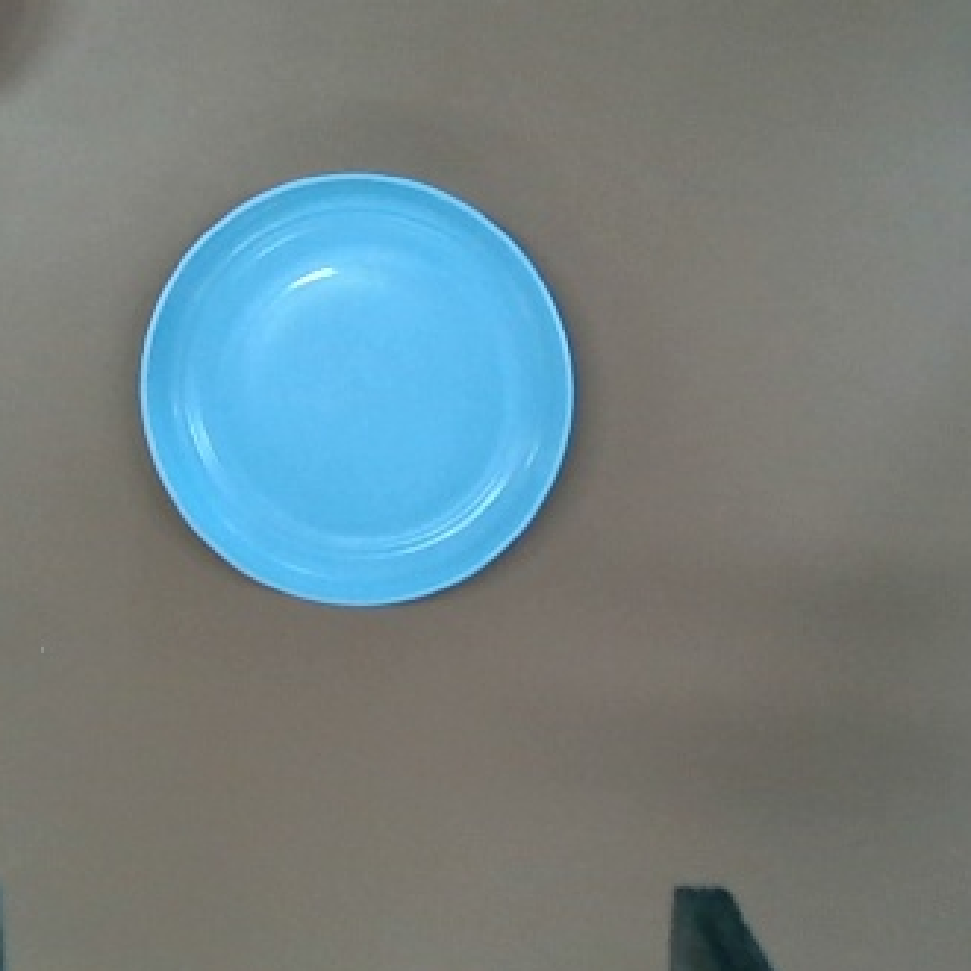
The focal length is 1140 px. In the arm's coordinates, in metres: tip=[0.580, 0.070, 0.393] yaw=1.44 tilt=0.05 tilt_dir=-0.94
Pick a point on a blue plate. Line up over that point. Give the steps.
Blue plate: at (360, 360)
Going straight down, the gripper lands at: (423, 498)
Offset right in the picture ≈ -0.029 m
Offset up in the picture ≈ 0.067 m
Picture right, in the arm's axes = (cos(yaw), sin(yaw)) = (cos(1.44), sin(1.44)) = (0.130, 0.991)
Picture up, in the arm's axes = (-sin(yaw), cos(yaw)) = (-0.991, 0.130)
Move = offset right · picture right + offset up · picture up = -0.029 · (0.130, 0.991) + 0.067 · (-0.991, 0.130) = (-0.070, -0.020) m
Goal = tip + move = (0.580, 0.070) + (-0.070, -0.020) = (0.510, 0.050) m
Distance to move = √((-0.070)² + (-0.020)²) = 0.073 m
Lined up before the move (within 0.02 m)? 0.073 ≥ 0.02, so no
